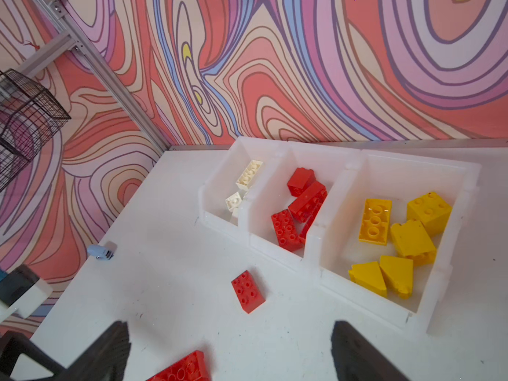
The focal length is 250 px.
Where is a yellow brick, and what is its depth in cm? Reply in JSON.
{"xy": [430, 210], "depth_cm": 29.2}
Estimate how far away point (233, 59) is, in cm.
50.3
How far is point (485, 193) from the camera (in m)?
0.317
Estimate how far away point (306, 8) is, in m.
0.373
